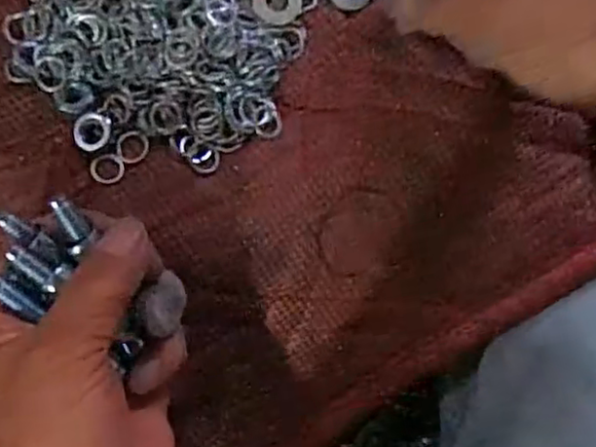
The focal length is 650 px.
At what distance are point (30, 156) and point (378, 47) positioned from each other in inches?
6.29

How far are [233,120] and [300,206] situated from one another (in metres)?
0.047

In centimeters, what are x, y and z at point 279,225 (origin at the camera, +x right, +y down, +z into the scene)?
(-0.9, 0.2, 28.8)

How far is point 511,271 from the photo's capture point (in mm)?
339

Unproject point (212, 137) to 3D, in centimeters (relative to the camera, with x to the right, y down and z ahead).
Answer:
(-3.8, -3.5, 28.5)

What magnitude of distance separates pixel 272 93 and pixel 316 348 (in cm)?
12.0

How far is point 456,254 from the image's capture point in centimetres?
32.9

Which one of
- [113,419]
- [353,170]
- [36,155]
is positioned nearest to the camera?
[113,419]

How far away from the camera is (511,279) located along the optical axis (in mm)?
341

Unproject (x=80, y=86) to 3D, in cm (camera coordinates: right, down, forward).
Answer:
(-9.3, -5.7, 28.0)

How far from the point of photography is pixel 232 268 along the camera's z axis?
11.26 inches

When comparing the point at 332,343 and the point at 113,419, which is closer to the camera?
the point at 113,419

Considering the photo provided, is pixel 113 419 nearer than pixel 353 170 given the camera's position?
Yes

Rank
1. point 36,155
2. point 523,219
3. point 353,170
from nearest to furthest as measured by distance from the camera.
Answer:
point 36,155
point 353,170
point 523,219

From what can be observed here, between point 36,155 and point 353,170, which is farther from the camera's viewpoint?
point 353,170

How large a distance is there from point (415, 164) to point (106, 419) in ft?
0.600

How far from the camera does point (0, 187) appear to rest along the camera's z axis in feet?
0.877

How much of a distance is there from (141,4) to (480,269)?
20.2cm

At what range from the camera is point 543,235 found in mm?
336

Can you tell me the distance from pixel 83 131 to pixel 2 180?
39 millimetres

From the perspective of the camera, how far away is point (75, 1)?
0.939ft

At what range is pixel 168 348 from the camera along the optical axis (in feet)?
0.768

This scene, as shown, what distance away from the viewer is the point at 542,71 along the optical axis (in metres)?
0.252
